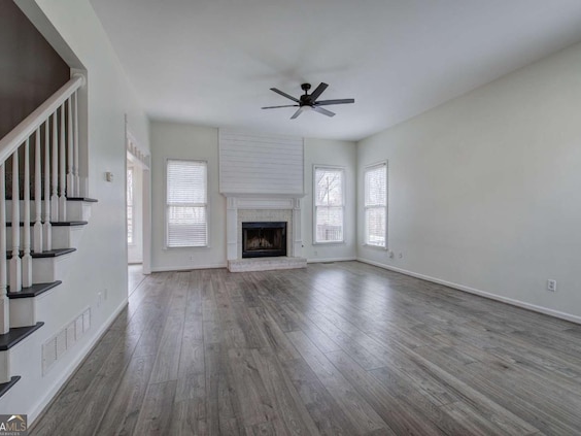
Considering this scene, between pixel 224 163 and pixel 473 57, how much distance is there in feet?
14.8

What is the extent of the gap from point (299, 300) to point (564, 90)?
3974 mm

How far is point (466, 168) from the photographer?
4.17 m

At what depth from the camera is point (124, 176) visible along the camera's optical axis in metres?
3.42

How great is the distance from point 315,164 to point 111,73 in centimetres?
441

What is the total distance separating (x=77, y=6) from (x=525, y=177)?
16.2 feet

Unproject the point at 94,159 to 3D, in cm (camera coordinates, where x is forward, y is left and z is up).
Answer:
(247, 175, 53)

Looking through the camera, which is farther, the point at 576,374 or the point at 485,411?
the point at 576,374

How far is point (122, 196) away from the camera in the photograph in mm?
3335

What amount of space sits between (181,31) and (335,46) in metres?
1.61

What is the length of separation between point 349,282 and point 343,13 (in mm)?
3729

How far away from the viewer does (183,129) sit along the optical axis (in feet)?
18.6

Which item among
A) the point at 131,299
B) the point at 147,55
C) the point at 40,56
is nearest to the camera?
the point at 40,56

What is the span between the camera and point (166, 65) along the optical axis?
11.2 feet

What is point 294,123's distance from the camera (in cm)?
547

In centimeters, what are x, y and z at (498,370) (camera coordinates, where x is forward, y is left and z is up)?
(206, -157, -115)

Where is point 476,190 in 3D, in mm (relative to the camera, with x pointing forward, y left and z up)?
(4025, -2743, 411)

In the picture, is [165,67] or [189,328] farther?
[165,67]

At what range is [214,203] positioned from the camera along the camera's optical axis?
5.90 metres

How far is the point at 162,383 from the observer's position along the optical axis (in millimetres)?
1915

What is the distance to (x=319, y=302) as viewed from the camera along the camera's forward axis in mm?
3667

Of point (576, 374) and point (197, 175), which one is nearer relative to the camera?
point (576, 374)

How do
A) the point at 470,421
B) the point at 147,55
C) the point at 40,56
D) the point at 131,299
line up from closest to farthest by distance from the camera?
the point at 470,421 → the point at 40,56 → the point at 147,55 → the point at 131,299
